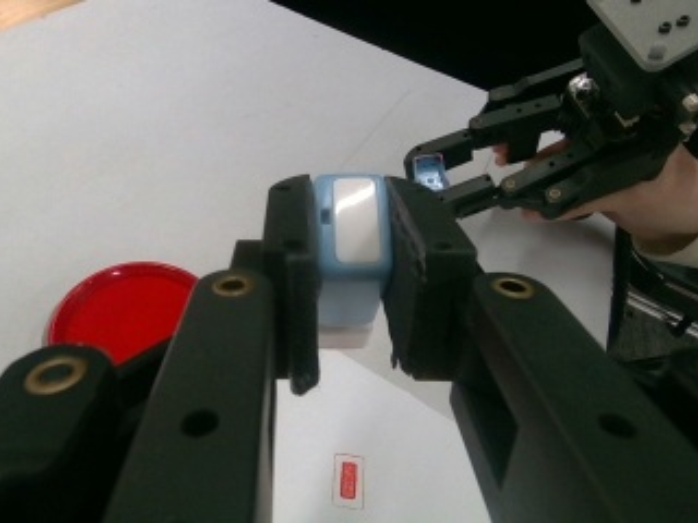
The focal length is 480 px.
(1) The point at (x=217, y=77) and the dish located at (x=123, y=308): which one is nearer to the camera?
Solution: the dish located at (x=123, y=308)
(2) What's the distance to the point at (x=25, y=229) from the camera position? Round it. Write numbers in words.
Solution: twenty-four centimetres
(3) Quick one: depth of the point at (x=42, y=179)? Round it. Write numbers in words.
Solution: twenty-seven centimetres
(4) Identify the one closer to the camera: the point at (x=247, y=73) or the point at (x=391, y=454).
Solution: the point at (x=391, y=454)
